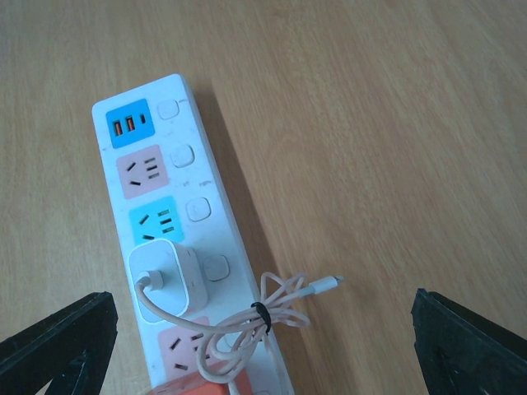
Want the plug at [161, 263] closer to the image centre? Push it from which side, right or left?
left

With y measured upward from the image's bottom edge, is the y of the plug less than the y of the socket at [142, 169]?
yes

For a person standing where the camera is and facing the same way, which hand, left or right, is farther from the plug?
right

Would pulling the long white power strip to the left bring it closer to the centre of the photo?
no

